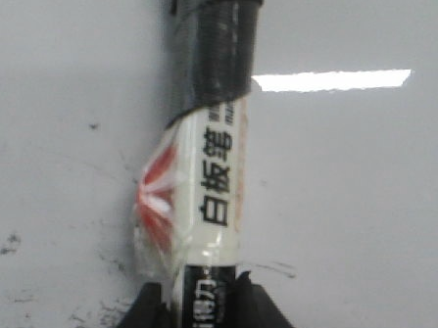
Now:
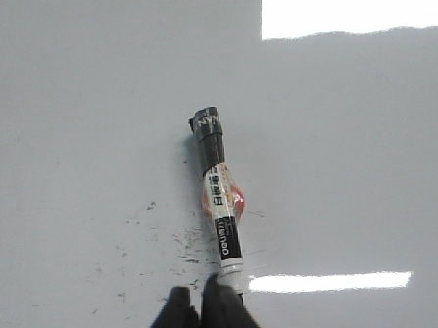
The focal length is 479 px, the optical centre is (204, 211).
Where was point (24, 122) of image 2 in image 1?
out of view
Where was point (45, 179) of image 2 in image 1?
out of view
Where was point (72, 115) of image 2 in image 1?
out of view
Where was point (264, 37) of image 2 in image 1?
out of view
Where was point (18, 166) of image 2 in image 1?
out of view
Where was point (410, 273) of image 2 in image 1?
out of view
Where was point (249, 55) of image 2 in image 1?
out of view
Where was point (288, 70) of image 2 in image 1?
out of view
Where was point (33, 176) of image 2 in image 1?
out of view
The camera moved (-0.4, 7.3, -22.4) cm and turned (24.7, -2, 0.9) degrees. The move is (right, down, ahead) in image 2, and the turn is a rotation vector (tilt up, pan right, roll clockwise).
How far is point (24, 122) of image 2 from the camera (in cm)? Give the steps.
In image 1: out of view, so can't triangulate
Depth ≈ 36.8 cm
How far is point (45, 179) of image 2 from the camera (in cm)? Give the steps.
In image 1: out of view, so can't triangulate
Depth ≈ 35.7 cm
